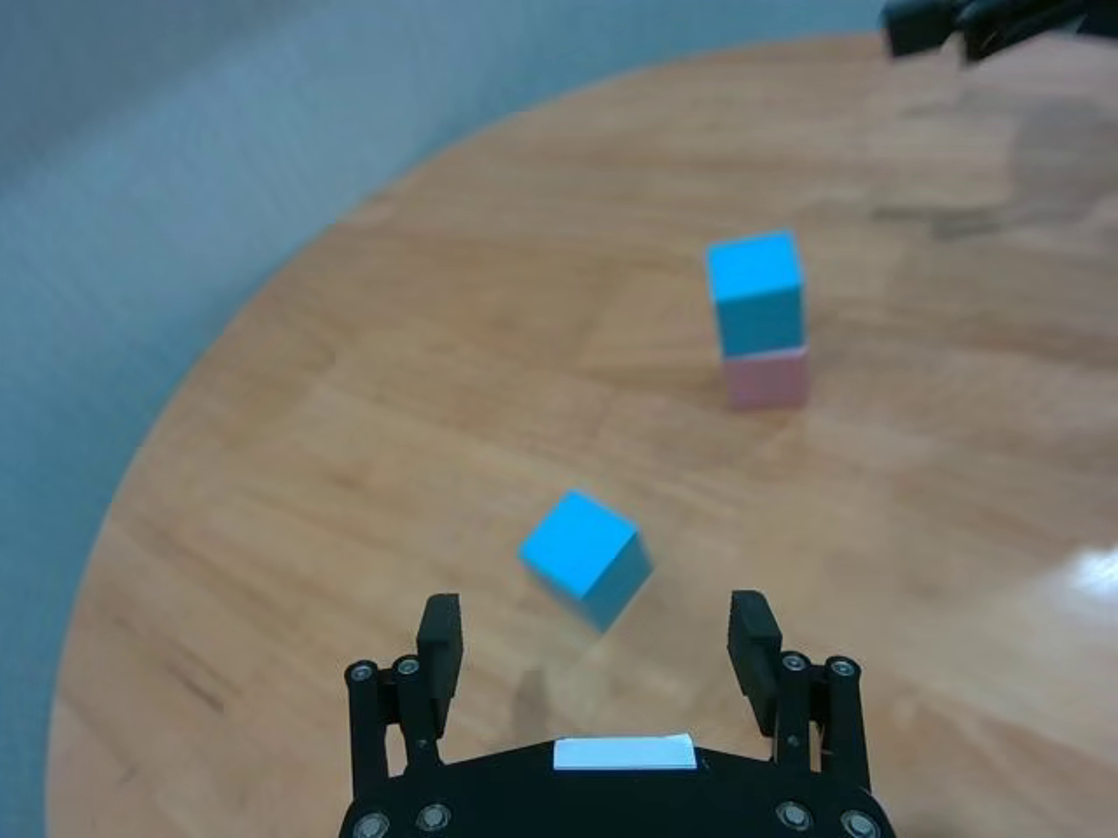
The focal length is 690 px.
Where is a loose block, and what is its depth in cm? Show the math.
Pixel: (589, 552)
Edge pixels: (544, 517), (636, 593)
Size in pixels = sqrt((636 - 544)^2 + (593 - 517)^2) = 119 px
True size: about 4.2 cm
Distance from the camera = focal length * true size / size in pixels = 690 * 4.2 / 119 = 24.4 cm
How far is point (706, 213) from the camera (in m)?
0.361
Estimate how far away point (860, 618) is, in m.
0.214
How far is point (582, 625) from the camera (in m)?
0.240
